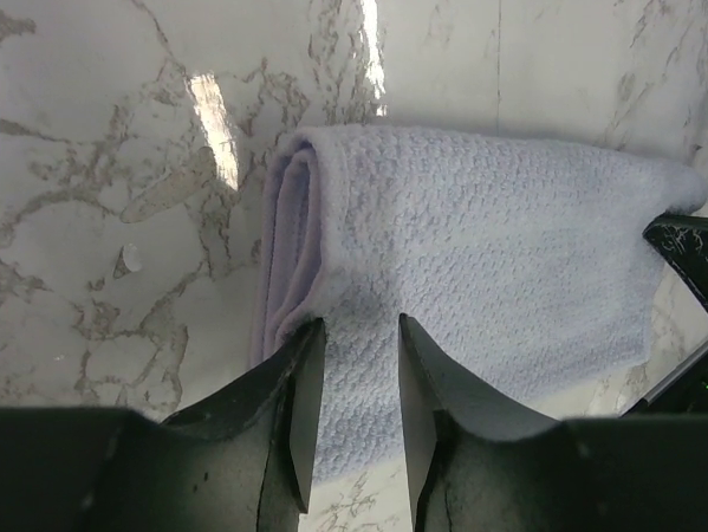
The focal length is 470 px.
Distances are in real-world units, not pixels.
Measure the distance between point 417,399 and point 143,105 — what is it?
0.09m

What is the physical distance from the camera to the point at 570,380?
0.24 metres

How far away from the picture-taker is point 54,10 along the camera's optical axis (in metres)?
0.09

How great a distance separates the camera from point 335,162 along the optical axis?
0.12 m

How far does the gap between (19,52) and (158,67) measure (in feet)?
0.08

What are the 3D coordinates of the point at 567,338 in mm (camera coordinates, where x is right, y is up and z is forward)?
(107, -36, 229)

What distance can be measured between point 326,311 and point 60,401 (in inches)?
2.88

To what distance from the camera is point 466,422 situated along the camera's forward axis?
0.07 m

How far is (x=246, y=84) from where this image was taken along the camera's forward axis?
0.11 metres

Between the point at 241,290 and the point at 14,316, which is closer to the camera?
the point at 14,316

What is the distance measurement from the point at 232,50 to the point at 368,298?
78 millimetres

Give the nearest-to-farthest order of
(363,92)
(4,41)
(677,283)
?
(4,41) → (363,92) → (677,283)

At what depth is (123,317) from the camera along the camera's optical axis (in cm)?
11.9

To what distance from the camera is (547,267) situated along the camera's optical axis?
0.20 m

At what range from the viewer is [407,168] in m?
0.13

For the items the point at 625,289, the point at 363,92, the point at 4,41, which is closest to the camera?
the point at 4,41

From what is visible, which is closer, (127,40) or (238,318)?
(127,40)

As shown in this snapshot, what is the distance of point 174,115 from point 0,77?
1.25 inches

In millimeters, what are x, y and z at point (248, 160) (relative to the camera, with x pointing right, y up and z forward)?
(-27, 27, 121)

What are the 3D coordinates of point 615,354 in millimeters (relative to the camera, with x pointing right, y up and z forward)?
(148, -50, 258)

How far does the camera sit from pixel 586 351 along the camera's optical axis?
0.796 feet

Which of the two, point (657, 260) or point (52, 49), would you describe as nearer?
point (52, 49)

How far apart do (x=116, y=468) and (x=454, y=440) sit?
4.1 cm
